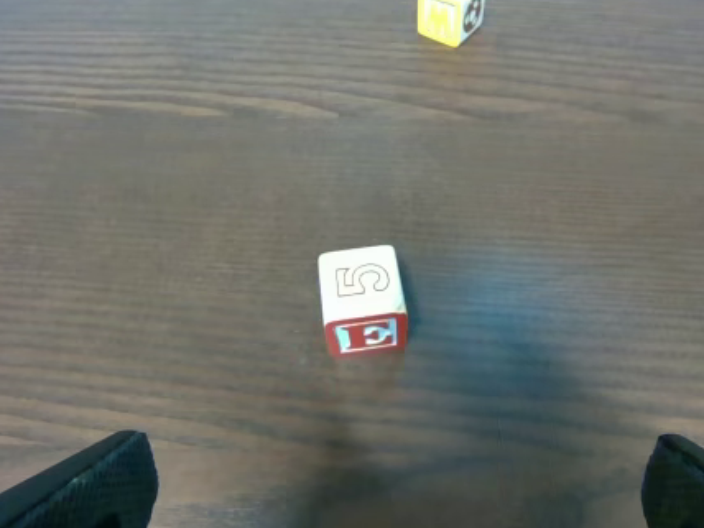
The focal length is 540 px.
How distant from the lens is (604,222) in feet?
0.803

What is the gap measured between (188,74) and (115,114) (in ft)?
0.157

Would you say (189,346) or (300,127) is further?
(300,127)

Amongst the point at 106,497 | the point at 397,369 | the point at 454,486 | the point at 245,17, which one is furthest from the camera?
the point at 245,17

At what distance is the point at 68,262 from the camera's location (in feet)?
0.823

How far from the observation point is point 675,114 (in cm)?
28.4

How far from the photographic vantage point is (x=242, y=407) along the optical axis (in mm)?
206

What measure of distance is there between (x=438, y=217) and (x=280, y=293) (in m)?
0.082

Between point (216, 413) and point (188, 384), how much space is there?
0.70 inches

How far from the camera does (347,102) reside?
0.303 metres

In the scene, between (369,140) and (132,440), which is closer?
(132,440)

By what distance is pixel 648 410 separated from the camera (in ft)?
0.634

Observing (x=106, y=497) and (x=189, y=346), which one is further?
(x=189, y=346)

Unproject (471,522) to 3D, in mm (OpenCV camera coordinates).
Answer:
(41, 88, 177)

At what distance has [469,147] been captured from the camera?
0.911 feet

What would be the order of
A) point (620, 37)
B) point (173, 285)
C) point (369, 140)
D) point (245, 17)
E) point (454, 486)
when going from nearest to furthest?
point (454, 486)
point (173, 285)
point (369, 140)
point (620, 37)
point (245, 17)

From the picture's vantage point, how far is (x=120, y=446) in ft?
0.290

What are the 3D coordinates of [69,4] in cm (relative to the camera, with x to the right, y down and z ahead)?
(-18.9, -17.5, 37.6)

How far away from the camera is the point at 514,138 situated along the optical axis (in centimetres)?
28.0

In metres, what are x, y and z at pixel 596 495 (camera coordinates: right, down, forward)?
(0.085, 0.081, 0.178)

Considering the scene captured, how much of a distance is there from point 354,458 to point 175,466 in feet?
0.211

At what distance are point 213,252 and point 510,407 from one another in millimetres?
146

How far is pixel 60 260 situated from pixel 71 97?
11.8 centimetres
